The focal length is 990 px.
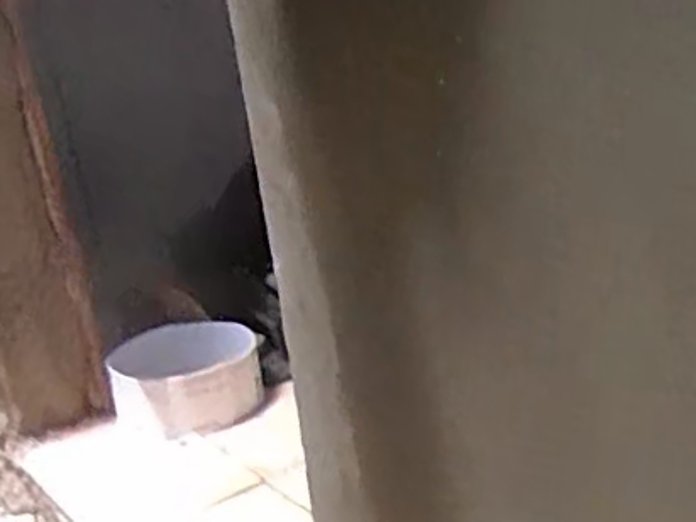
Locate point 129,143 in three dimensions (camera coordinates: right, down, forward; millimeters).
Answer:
(-306, -165, 1394)

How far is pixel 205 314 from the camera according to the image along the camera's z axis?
1.367 metres

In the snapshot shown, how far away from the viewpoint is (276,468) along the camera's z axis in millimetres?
1084

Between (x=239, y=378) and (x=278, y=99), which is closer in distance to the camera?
(x=278, y=99)

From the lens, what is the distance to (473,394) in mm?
373

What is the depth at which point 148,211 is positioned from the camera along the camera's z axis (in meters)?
1.405

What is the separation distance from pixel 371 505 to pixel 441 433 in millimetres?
92

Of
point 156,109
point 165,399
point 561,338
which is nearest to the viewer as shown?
point 561,338

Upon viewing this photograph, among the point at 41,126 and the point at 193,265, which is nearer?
the point at 41,126

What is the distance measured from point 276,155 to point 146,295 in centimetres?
97.3

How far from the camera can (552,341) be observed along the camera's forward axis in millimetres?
334

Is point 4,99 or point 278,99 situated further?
point 4,99

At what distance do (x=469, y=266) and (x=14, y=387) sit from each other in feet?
3.266

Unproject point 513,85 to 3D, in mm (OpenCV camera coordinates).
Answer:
(56, -59, 329)

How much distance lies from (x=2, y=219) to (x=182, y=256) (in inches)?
10.55

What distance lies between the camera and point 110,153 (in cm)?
139.8

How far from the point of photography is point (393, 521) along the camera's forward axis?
45.4cm

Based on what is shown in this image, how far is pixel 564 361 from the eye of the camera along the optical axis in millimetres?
331

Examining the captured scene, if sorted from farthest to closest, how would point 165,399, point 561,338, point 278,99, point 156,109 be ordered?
point 156,109
point 165,399
point 278,99
point 561,338

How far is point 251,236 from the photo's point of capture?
1.363 m

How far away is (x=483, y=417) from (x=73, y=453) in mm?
951

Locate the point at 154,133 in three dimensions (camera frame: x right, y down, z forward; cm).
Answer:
(-27.0, -17.9, 138.9)

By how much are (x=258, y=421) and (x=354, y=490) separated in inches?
27.73
